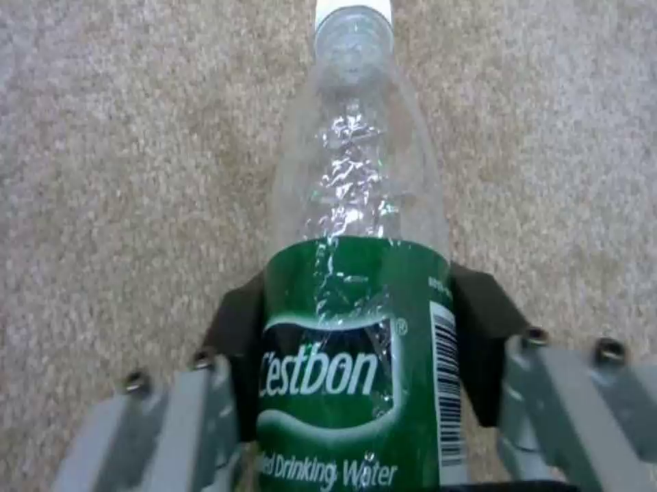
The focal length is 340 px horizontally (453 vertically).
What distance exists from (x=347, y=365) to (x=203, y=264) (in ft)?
0.243

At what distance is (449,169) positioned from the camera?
0.160 metres

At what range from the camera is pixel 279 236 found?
0.325ft

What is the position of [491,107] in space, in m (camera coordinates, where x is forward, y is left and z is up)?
(0.177, -0.086, 0.054)

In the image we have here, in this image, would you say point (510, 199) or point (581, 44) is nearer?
point (510, 199)

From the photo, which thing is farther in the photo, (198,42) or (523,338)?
(198,42)

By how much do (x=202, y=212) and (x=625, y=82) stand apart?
24.7cm

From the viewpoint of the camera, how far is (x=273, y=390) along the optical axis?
8.5 centimetres

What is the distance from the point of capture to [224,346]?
0.087m

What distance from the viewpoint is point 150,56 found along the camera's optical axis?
147 mm

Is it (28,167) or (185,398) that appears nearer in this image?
(185,398)

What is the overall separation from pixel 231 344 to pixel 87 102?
0.108 m

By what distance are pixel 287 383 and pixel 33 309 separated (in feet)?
0.326

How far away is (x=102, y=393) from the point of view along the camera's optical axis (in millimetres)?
115

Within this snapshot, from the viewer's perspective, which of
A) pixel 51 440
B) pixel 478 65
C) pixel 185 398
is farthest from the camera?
pixel 478 65

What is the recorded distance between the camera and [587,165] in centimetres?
17.9

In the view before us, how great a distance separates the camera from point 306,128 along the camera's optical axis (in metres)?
0.106

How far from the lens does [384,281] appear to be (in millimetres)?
84

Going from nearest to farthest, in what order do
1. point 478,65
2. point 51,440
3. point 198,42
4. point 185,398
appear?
point 185,398, point 51,440, point 198,42, point 478,65

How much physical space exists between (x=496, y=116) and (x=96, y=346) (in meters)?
0.195

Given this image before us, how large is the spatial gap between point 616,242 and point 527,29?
0.103 m

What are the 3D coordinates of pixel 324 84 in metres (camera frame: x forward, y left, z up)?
(0.110, 0.001, 0.039)

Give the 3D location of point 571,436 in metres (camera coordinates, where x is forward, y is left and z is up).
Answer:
(0.063, -0.046, -0.027)
